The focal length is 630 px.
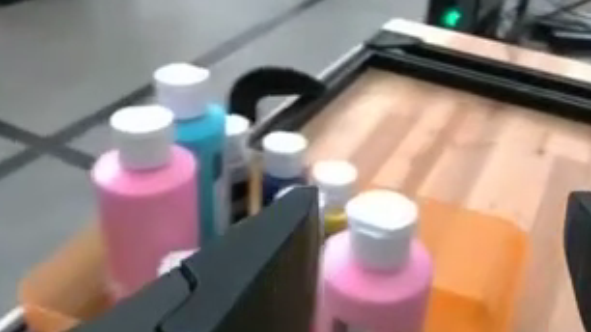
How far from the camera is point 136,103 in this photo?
7.793 ft

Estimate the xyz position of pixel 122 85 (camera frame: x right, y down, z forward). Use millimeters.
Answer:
(-647, -310, 2487)

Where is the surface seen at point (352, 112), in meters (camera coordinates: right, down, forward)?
(0.062, -0.057, 0.665)

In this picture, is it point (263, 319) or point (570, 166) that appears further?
point (570, 166)

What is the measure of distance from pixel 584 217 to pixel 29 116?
7.835 ft

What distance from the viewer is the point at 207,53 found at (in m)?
2.762

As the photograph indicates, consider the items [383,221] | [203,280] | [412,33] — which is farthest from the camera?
[412,33]

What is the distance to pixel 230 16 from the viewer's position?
3108 mm

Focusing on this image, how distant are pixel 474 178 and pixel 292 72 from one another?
0.693 feet

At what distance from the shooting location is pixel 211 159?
0.367 metres

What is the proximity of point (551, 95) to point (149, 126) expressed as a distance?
52.1cm

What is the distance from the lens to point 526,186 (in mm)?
559

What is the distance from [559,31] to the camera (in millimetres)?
2401

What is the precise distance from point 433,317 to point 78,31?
2760mm

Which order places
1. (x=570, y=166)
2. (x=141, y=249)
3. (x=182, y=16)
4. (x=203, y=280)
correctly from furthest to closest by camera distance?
(x=182, y=16) > (x=570, y=166) > (x=141, y=249) > (x=203, y=280)

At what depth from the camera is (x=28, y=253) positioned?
1.719m

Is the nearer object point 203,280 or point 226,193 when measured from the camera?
point 203,280

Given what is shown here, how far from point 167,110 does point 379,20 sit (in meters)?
2.947

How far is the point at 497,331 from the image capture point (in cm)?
37.2

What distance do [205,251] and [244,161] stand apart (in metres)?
0.364

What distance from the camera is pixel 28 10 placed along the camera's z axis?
3074 millimetres

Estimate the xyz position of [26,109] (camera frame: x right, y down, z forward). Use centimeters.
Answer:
(-92.7, -20.5, 233.1)

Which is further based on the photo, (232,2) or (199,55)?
(232,2)
